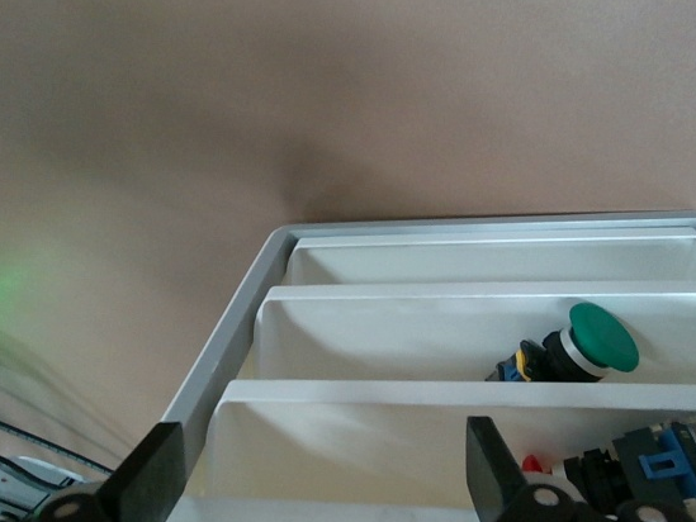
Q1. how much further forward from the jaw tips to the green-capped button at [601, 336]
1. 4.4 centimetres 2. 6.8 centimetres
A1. 2. 6.8 centimetres

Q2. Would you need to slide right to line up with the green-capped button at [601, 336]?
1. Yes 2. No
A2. 1. Yes

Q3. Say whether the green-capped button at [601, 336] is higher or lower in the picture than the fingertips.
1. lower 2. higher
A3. 2. higher

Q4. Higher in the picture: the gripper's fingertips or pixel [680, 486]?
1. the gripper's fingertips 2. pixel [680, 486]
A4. 1. the gripper's fingertips

